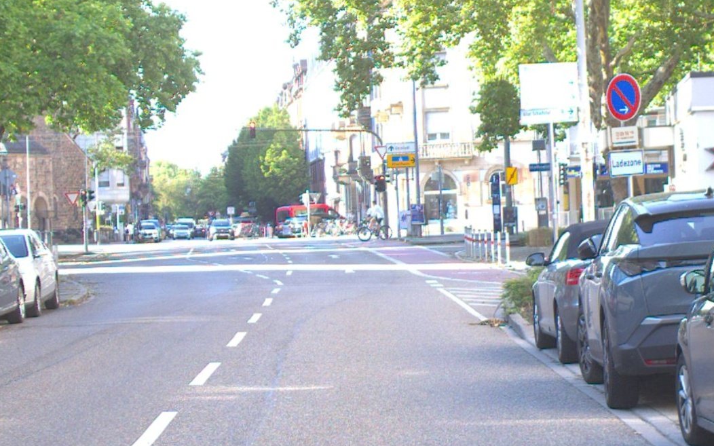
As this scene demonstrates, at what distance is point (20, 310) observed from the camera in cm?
3358

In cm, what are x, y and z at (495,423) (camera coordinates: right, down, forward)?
(101, 145, 1684)

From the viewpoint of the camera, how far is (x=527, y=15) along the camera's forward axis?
63.4 metres

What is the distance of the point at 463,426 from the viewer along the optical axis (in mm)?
16691

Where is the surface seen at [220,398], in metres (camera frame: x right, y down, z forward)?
(-1.13, 1.43, 19.12)

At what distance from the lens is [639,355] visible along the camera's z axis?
56.7ft

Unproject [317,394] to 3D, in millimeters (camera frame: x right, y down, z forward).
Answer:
(-324, 1426, 19428)

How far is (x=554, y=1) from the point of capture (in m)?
61.8

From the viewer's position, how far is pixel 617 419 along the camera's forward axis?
17.3 m

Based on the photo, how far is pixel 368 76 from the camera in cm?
7625

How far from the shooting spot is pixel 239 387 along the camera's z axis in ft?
66.2

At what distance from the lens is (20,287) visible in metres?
33.7
